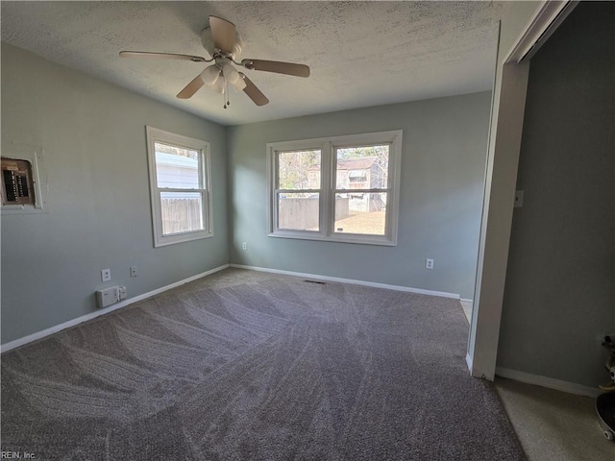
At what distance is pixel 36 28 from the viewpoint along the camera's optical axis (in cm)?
175

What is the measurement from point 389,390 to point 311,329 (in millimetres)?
907

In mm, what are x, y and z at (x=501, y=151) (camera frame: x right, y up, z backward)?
(1197, 490, -1540)

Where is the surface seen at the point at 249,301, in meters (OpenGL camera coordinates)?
(-0.70, -0.85, -3.01)

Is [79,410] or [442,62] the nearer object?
[79,410]

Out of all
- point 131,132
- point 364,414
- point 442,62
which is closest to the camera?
point 364,414

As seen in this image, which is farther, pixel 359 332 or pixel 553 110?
pixel 359 332

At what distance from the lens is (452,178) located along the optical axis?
3.00m

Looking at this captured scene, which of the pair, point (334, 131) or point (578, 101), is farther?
point (334, 131)

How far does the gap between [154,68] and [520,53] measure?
2766 mm

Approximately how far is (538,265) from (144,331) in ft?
10.4

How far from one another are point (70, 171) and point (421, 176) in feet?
12.3

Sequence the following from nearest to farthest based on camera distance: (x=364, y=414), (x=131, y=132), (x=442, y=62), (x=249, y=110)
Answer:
(x=364, y=414) → (x=442, y=62) → (x=131, y=132) → (x=249, y=110)

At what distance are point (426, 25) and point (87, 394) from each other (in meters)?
3.31

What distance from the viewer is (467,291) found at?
306 cm

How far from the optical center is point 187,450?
1225 mm

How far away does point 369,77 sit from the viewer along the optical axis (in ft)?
8.03

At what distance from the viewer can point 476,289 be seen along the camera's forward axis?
71.1 inches

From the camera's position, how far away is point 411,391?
1613 mm

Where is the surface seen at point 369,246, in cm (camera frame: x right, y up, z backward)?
(86, -22, -346)

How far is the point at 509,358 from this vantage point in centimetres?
173

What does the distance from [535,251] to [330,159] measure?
8.33 ft

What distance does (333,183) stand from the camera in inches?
142
